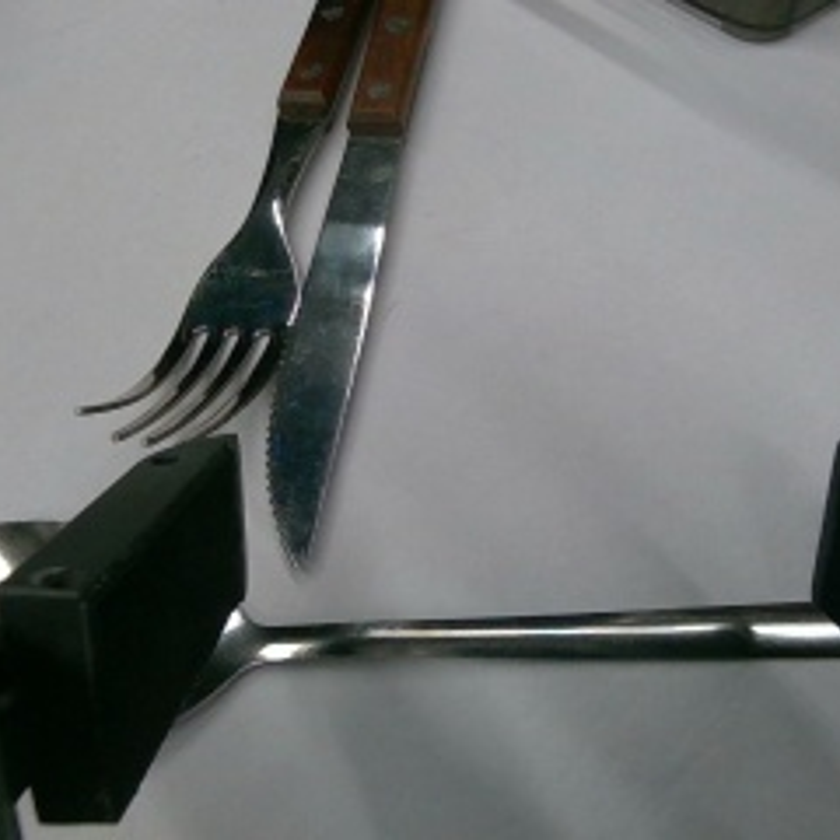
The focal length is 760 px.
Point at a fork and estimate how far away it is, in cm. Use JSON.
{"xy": [211, 376], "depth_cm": 14.5}
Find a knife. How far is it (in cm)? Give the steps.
Position in the image: (327, 330)
Endpoints: (308, 269), (373, 285)
Apparent size = sqrt((373 - 308)**2 + (285 - 269)**2) = 67 px
Actual size ~ 1.4 cm
Distance from the camera = focal length * actual size / apparent size = 760 * 1.4 / 67 = 15.9 cm
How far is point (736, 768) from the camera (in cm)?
10.4
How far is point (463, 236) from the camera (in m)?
0.165
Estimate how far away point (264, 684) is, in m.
0.114
